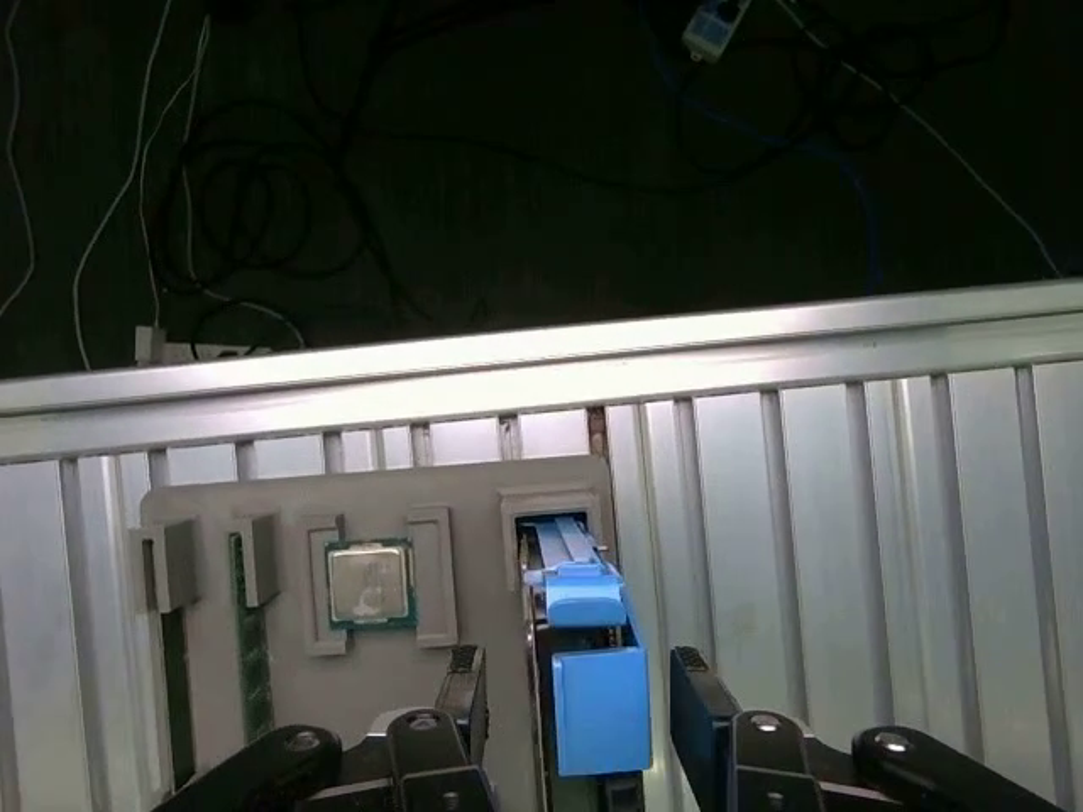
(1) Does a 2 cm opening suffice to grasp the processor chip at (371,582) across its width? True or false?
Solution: False
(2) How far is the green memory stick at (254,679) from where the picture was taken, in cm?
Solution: 27.7 cm
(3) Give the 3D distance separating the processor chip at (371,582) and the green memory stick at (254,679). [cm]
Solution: 6.2 cm
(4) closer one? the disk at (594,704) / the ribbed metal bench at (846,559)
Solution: The disk
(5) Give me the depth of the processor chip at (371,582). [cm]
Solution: 28.1 cm
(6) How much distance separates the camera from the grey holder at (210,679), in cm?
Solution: 29.1 cm
